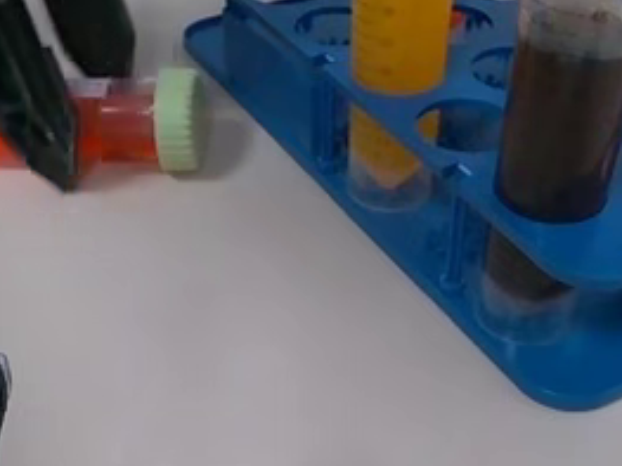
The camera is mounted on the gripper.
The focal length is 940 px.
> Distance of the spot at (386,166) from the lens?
29.3 centimetres
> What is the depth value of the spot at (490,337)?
25.9 centimetres
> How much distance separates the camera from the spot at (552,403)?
24.0 centimetres
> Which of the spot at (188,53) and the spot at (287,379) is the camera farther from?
the spot at (188,53)
